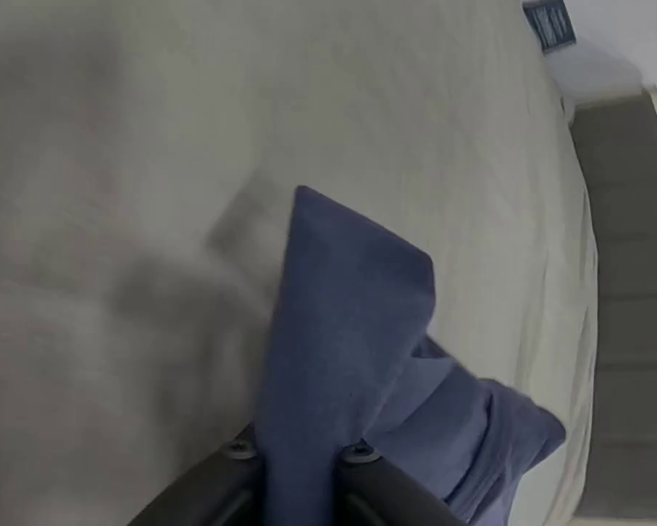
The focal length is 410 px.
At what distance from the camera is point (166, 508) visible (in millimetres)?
67

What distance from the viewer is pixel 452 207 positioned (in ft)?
0.888

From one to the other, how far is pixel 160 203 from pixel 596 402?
0.939 metres

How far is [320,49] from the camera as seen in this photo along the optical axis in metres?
0.164

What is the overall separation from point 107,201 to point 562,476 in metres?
0.820

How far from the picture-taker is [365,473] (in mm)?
83

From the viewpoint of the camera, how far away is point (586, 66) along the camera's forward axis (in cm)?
103.3

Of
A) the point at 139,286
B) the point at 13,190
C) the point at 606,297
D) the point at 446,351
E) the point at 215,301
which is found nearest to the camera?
the point at 13,190

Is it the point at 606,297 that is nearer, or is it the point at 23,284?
the point at 23,284

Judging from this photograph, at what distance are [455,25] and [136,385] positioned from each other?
0.360 meters

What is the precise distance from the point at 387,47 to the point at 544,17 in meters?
1.086

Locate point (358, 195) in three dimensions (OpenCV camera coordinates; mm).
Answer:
(13, -30, 183)

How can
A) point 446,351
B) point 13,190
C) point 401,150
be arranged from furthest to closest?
point 446,351 → point 401,150 → point 13,190

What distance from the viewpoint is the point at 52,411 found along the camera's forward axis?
0.078m

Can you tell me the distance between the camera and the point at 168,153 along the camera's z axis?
105 millimetres

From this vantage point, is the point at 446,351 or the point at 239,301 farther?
the point at 446,351

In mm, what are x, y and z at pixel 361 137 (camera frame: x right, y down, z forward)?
(16, -58, 187)

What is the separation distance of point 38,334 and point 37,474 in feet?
0.113

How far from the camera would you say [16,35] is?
68 millimetres

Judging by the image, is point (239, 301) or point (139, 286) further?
point (239, 301)

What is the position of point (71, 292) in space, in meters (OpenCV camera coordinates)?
(-0.058, 0.007, 0.083)

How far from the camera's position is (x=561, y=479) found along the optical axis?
617mm

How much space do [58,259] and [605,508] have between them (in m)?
0.959
